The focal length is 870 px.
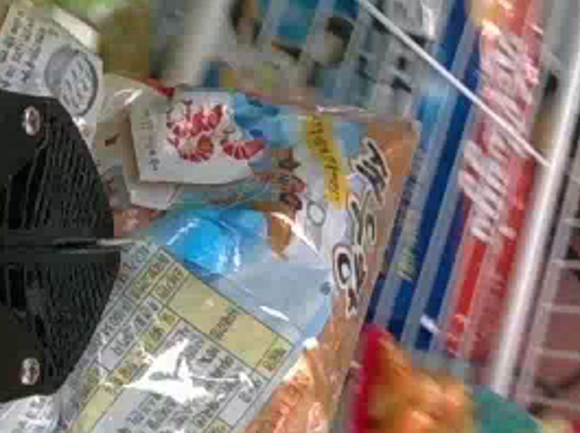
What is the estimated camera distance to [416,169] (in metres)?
0.483

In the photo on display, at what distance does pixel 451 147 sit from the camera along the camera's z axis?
0.488 m

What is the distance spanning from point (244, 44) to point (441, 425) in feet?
0.899

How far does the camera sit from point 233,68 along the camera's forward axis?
536mm

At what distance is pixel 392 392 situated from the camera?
1.289ft

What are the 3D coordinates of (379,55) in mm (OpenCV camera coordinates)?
(52, -93, 497)

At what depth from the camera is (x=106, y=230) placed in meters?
0.183

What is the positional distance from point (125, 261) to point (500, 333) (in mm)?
349

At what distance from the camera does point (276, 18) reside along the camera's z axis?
0.536 m

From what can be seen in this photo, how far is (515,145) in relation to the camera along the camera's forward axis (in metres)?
0.507

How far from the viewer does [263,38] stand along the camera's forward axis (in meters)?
0.536

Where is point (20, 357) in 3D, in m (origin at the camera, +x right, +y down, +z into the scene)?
(-0.046, 0.025, 0.155)

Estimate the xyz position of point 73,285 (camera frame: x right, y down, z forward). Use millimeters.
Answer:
(-41, 13, 171)

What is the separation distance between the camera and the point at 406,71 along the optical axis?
491mm

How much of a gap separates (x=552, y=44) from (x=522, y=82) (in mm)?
40
